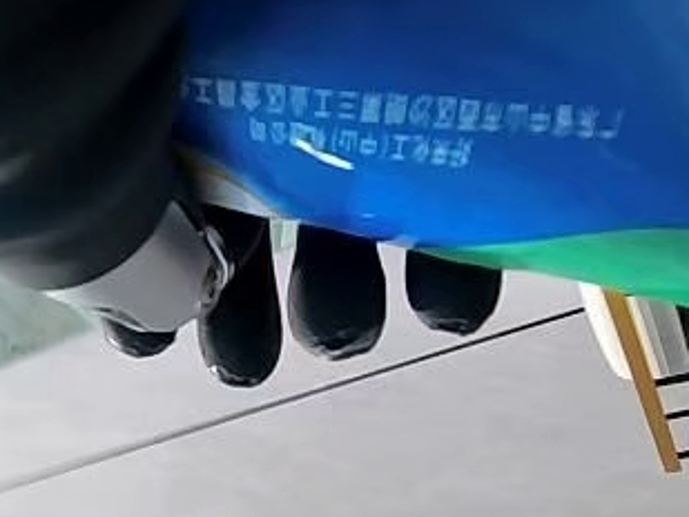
The range from the camera to point 110,322 is 120 mm.
Between point 210,279 and point 545,72, the more distant from the lens is point 210,279.
The vector from point 23,272 to point 210,279 has a length of 33 mm.
From the lens, point 23,272 is about 85 mm away.
A string stretched from point 545,72 to point 110,322 would measure 79 mm.
The distance from the camera to point 460,228 is 95 mm.
The picture puts point 212,65 at a depth of 95 mm.
The actual distance between point 186,228 and point 212,65 is close to 24 mm.
